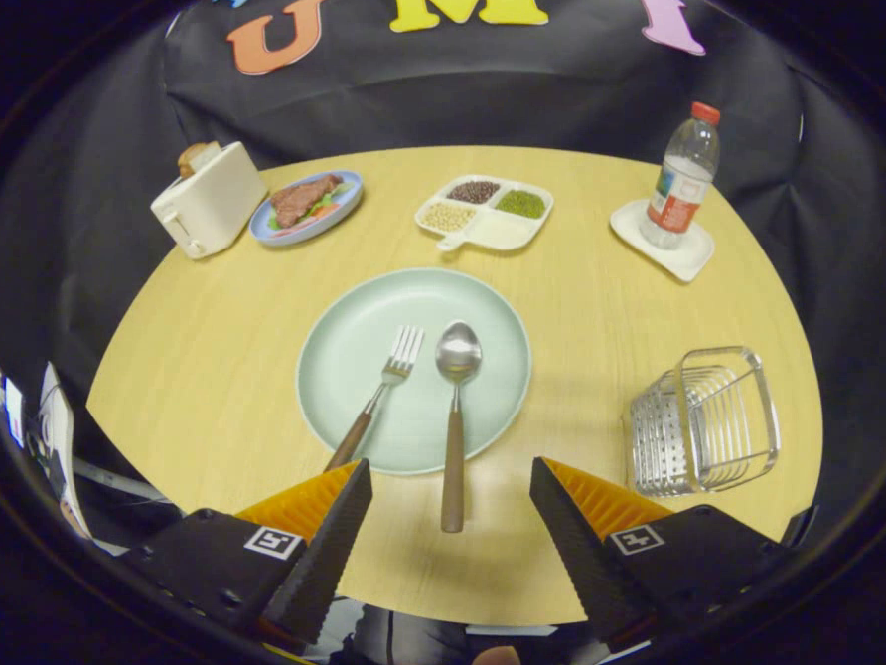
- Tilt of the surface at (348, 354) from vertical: 87°
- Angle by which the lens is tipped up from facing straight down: 32°
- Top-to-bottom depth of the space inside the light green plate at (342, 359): 1.9 cm
